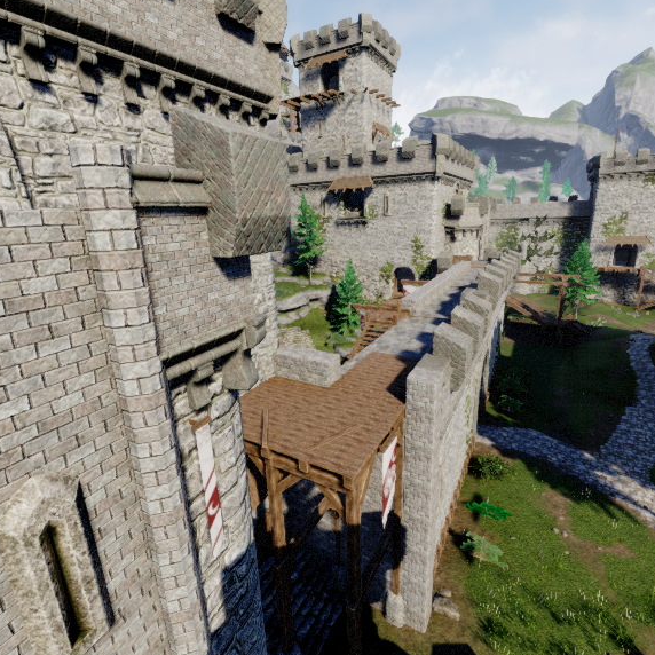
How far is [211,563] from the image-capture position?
292 inches

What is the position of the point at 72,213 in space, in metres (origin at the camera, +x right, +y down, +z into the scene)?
(-3.11, -1.40, 4.39)

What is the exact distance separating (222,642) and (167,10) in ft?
48.4

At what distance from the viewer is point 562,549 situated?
18596 mm

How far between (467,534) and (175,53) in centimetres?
2202

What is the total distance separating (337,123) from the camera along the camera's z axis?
47913mm

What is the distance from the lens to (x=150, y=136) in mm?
9269

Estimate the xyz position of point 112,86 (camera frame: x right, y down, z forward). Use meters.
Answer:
(-5.02, -5.64, 8.32)

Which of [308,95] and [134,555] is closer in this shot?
[134,555]

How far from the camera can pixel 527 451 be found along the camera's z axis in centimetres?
2584

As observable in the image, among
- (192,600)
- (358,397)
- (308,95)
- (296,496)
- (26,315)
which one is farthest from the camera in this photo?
(308,95)

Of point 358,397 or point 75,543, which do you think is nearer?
point 75,543

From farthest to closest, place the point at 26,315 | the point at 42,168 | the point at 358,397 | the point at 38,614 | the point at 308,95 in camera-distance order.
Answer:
the point at 308,95, the point at 358,397, the point at 42,168, the point at 38,614, the point at 26,315

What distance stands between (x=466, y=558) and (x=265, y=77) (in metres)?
22.3

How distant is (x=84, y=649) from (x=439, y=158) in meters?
42.1

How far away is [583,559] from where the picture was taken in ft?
59.2

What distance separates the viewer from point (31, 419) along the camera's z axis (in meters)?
4.32

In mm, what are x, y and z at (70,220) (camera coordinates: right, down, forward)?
(-3129, -1307, 4382)

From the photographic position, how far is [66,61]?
7476 millimetres

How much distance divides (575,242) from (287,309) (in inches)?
2116

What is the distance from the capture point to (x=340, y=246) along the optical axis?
46738 millimetres

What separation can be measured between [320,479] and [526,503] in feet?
56.7

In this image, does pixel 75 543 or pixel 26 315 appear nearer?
pixel 26 315
